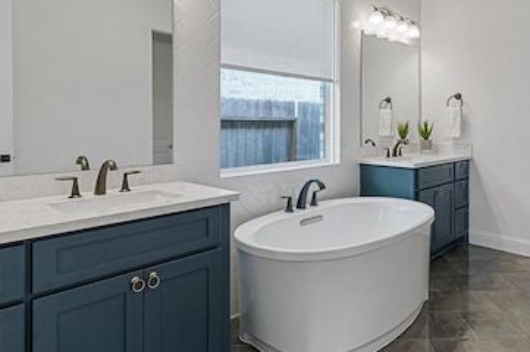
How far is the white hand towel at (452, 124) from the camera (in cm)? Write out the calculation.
Opposite edges: (454, 105), (453, 138)
Physical span ≈ 31.6 cm
Span in pixels = sqrt((454 - 453)^2 + (138 - 105)^2) = 33 px
Focal length ≈ 430 px
Depth = focal length * physical span / span in pixels = 430 * 31.6 / 33 = 411.8 cm
